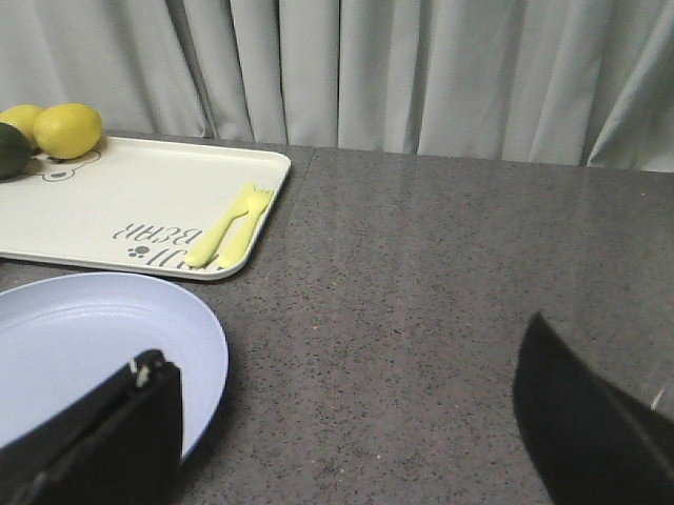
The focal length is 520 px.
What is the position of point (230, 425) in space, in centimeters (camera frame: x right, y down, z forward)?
(-7.0, 12.5, 35.0)

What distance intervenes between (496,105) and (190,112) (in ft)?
1.36

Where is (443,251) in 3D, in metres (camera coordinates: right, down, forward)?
(0.112, 0.012, 0.526)

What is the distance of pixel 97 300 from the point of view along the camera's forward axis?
427 mm

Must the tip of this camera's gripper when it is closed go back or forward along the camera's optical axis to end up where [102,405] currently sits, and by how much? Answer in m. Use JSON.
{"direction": "back", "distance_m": 0.029}

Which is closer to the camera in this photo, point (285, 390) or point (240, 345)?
point (285, 390)

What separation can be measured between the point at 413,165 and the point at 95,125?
0.41 meters

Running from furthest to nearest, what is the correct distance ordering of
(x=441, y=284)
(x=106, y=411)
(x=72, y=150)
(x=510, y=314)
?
(x=72, y=150) > (x=441, y=284) > (x=510, y=314) > (x=106, y=411)

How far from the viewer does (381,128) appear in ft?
2.34

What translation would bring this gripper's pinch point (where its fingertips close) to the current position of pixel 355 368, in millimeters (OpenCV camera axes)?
(14, 66, 278)

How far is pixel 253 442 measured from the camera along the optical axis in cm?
34.0

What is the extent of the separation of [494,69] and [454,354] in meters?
0.40

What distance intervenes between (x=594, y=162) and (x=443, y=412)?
0.49 metres

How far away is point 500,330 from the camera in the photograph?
43.3cm

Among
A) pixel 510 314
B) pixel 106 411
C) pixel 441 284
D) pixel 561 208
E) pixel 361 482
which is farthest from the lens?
pixel 561 208

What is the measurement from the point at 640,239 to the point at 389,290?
29.2 cm

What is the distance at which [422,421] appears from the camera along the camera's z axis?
1.174 ft

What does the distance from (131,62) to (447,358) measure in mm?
579

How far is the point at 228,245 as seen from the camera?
1.677 ft

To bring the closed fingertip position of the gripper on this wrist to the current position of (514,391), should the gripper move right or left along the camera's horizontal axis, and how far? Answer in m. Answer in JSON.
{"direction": "right", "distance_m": 0.038}

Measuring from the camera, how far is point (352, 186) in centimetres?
63.4

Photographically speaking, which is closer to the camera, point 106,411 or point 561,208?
point 106,411

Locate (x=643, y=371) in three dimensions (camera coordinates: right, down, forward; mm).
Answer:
(238, 101, 401)

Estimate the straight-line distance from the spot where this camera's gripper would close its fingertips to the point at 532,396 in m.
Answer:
0.04

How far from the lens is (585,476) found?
87 millimetres

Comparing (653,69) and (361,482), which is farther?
(653,69)

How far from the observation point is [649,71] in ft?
2.03
